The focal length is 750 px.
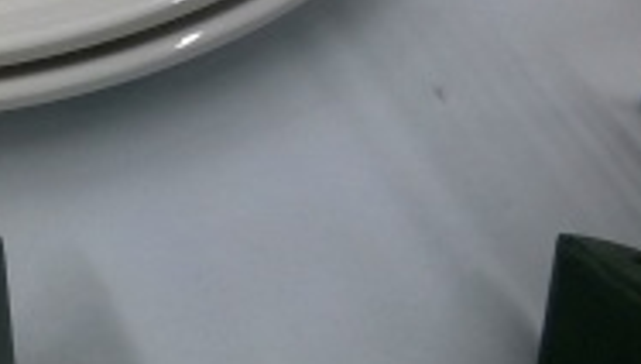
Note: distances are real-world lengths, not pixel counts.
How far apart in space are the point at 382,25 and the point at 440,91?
1.8 centimetres

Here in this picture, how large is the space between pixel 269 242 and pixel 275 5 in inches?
1.42

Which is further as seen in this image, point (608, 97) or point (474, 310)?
point (608, 97)

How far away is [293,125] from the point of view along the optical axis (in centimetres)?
12.9

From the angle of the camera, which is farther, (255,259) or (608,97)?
(608,97)

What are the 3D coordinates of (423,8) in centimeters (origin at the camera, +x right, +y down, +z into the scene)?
(1.8, -3.2, 14.7)

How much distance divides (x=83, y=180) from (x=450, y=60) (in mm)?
69

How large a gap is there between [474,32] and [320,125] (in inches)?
1.43

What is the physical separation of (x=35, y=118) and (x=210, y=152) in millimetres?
31

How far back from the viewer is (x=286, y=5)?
11.6 cm

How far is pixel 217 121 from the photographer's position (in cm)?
12.8

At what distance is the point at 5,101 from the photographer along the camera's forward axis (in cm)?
10.2

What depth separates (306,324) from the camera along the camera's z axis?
4.32 inches

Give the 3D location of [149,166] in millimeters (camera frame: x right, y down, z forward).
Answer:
(-29, -3, 122)

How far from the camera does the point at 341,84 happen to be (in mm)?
135

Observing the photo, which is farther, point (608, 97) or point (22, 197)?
point (608, 97)

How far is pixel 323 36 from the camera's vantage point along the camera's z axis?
0.141m

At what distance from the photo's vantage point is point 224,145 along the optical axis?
0.126m

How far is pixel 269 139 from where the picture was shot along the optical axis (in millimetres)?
127

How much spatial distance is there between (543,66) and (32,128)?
0.298 feet

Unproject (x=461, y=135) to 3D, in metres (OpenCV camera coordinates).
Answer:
(0.023, -0.008, 0.132)
